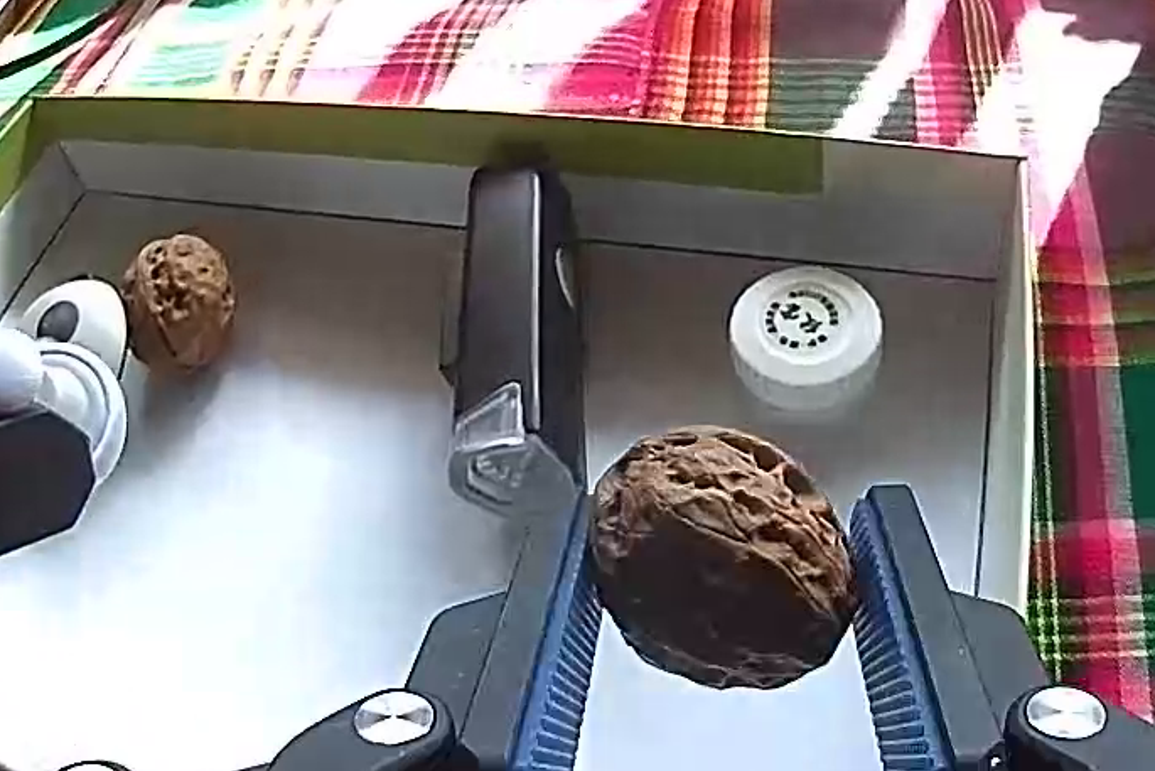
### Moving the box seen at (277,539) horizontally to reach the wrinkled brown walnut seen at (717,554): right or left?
Right.

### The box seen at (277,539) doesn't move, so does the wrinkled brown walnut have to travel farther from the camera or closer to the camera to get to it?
Farther.

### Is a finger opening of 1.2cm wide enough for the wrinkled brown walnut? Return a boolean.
False

